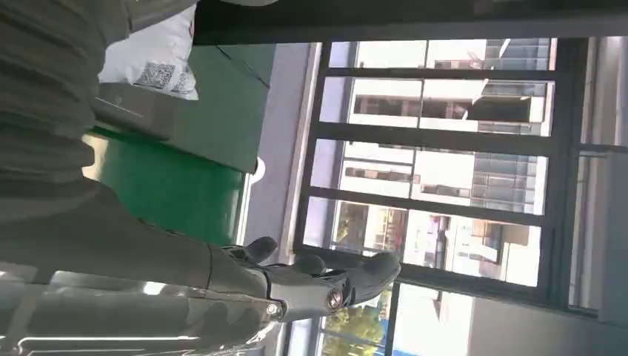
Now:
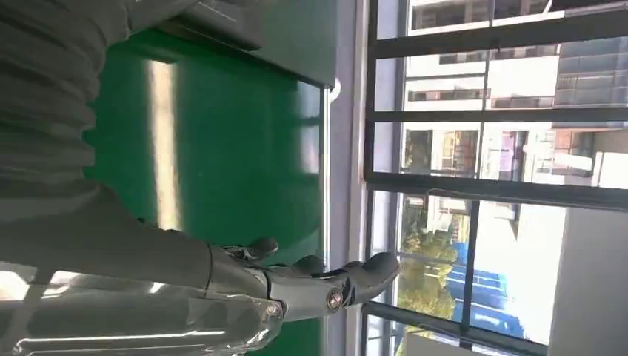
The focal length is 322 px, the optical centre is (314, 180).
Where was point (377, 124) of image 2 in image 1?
[311, 198]
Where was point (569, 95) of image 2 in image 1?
[482, 190]
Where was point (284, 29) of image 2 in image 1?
[204, 120]
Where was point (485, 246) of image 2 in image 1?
[410, 327]
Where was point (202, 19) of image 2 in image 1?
[103, 116]
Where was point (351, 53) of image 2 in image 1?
[297, 127]
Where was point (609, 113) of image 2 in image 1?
[512, 211]
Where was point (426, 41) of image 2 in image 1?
[362, 130]
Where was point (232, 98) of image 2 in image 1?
[137, 182]
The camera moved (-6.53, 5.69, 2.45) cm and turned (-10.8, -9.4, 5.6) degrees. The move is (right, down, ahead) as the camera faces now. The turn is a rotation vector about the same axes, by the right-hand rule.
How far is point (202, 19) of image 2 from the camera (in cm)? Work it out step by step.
Match in image 1: (103, 116)
Lens distortion: small
With the camera's turn undone = (103, 116) rotated by (10.8, 9.4, -5.6) degrees = (156, 77)
Shift in y = 77 - 19 = 58 px
Pixels from centre = 77 - 180 = -103 px
Depth = (focal length * move down - pixels from centre * move ahead) / shift = (322 * 5.69 - (-103) * 2.45) / 58 = (1832.18 - (-252.35)) / 58 = 2084.53 / 58 = 35.9 cm
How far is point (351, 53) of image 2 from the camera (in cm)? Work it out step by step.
Match in image 1: (297, 127)
Lens distortion: small
With the camera's turn undone = (297, 127) rotated by (10.8, 9.4, -5.6) degrees = (342, 61)
Shift in x = 342 - 351 = -9 px, too small to triangulate
Depth ~ 228.2 cm
